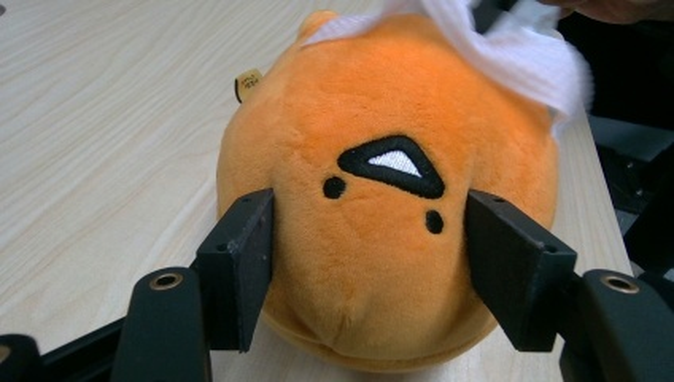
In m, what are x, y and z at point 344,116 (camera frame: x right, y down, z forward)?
(0.002, -0.019, 0.089)

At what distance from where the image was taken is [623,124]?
3.858 ft

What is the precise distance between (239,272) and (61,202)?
164 millimetres

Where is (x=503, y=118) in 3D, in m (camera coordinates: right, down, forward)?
(0.052, -0.023, 0.107)

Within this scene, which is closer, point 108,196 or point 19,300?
point 19,300

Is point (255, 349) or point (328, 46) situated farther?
point (255, 349)

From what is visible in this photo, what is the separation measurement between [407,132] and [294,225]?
0.04 metres

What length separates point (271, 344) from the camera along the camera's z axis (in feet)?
0.46

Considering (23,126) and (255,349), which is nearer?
(255,349)

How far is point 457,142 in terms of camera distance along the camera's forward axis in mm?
91

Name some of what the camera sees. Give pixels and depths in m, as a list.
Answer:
- plush (382, 215): 0.083 m

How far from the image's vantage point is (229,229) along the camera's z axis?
7.2 centimetres

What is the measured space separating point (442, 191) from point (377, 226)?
0.02 meters

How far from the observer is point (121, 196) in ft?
0.59

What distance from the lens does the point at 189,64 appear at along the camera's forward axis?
0.881ft

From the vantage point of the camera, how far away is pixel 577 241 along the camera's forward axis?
18.5 centimetres

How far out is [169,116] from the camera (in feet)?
0.74
